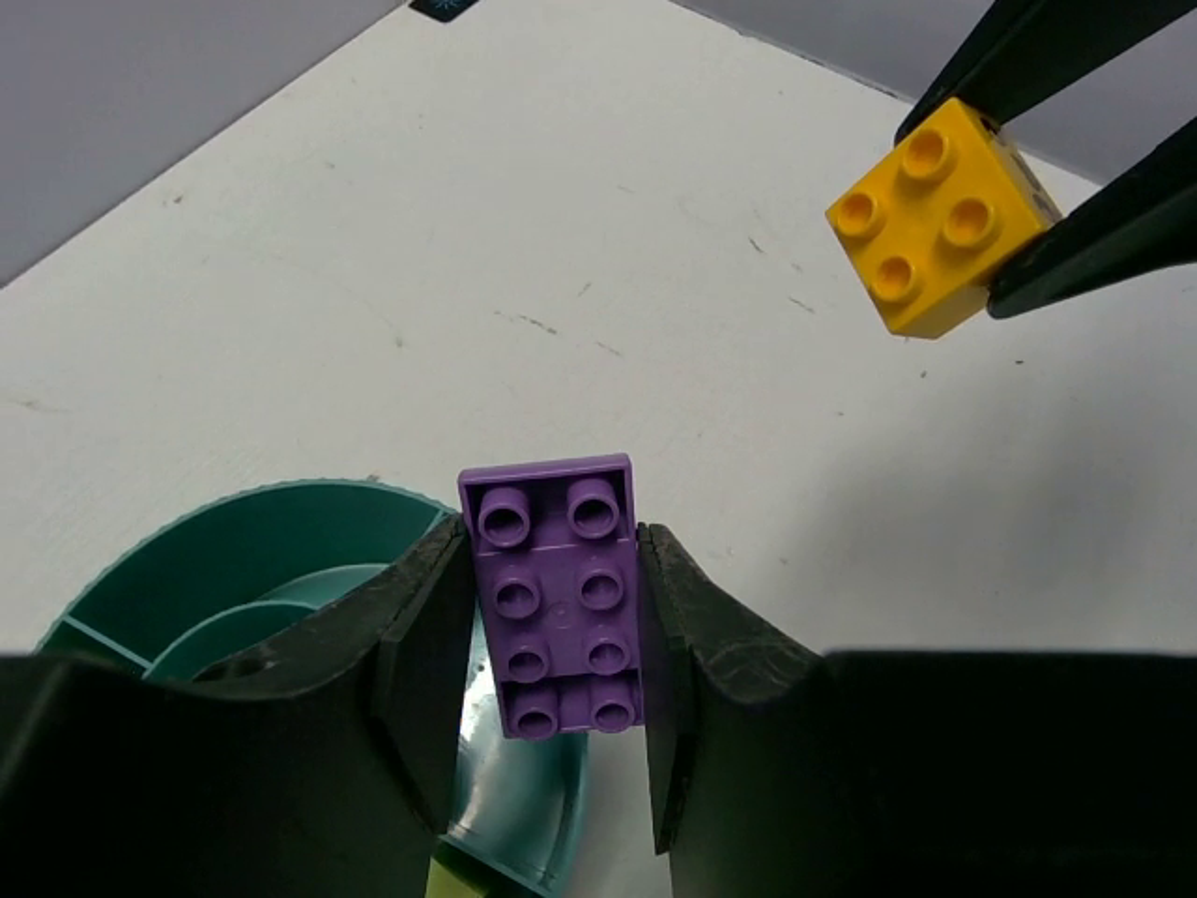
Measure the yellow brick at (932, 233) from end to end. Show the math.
True size ~ 3.6 cm
Edges: (869, 293), (1018, 154)
Size in the image = sqrt((1018 - 869)**2 + (293 - 154)**2) = 204 px
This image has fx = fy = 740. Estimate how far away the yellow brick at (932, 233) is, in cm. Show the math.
Distance = focal length * true size / size in the image = 740 * 3.6 / 204 = 13.1 cm
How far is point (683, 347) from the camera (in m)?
0.36
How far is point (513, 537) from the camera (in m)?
0.13
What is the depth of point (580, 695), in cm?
15.2
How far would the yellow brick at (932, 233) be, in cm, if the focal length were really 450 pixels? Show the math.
Distance = focal length * true size / size in the image = 450 * 3.6 / 204 = 7.9 cm
